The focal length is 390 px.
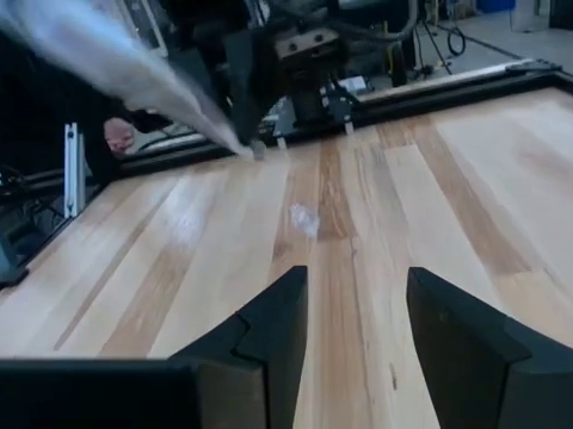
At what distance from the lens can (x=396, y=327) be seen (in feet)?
0.847

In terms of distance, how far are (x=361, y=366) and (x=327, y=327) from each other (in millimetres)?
42

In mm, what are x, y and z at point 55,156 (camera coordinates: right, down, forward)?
(-722, -182, 1282)

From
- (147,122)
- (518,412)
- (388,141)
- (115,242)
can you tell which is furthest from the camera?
(388,141)

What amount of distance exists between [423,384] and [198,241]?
28.6 cm

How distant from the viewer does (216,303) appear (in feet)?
1.101

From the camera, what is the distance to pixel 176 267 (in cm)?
39.9

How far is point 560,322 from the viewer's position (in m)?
0.224

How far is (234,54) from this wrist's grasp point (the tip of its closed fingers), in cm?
20.8

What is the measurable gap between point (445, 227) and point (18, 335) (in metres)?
0.400

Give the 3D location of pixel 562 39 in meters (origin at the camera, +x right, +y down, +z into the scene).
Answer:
(2.667, -1.692, 3.491)

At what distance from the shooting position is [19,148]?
4.040 feet

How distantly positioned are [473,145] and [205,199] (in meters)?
0.344

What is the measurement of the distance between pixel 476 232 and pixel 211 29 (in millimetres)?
263

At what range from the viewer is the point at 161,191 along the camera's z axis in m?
0.589

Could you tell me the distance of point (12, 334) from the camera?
379 mm

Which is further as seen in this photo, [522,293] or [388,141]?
[388,141]

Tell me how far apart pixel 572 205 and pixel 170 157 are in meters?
0.565

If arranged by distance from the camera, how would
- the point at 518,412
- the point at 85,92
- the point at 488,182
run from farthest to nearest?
the point at 85,92
the point at 488,182
the point at 518,412

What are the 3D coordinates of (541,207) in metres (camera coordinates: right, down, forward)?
(0.223, -0.006, 0.319)

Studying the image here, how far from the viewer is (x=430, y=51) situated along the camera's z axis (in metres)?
4.059

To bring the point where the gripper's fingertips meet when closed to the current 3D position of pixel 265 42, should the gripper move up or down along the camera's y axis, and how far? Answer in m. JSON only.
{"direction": "up", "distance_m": 0.140}

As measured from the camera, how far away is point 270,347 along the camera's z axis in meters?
0.063

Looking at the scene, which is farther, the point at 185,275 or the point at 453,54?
the point at 453,54

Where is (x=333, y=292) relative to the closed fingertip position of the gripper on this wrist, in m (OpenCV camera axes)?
(0.017, 0.043, 0.197)

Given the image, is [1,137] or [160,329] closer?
[160,329]

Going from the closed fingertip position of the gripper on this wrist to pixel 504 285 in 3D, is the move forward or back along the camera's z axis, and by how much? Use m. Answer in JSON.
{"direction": "forward", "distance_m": 0.153}
